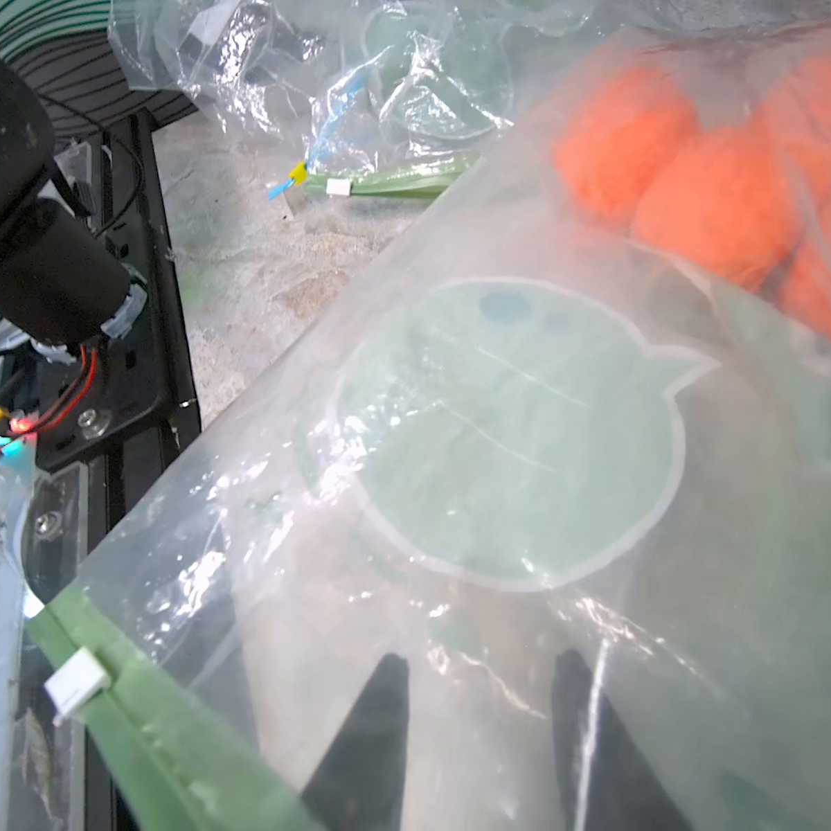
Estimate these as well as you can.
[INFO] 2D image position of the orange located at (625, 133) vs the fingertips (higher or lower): higher
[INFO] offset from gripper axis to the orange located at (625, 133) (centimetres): right 7, up 10
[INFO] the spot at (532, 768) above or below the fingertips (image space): below
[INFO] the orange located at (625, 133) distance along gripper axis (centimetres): 18
